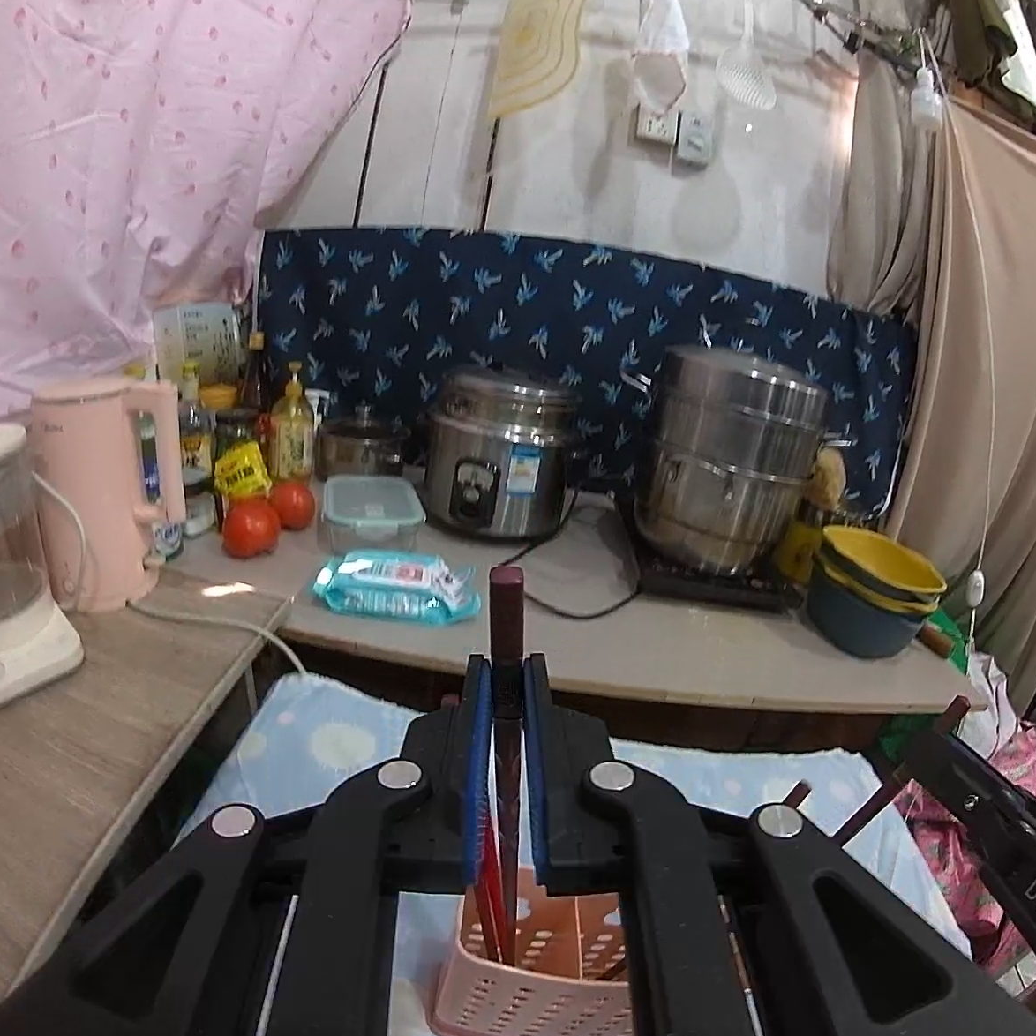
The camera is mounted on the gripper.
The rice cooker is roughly twenty-three centimetres across.
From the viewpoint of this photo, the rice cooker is eighty-two centimetres away.
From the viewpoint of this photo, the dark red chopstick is twelve centimetres away.
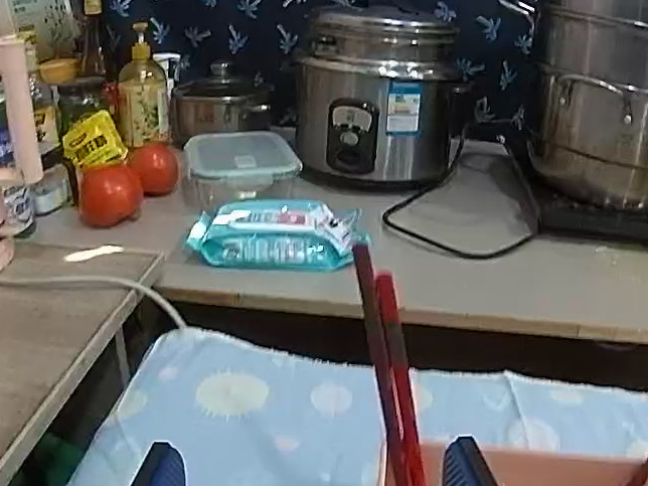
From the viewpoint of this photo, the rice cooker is eighty-three centimetres away.
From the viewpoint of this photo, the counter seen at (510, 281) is sixty-eight centimetres away.
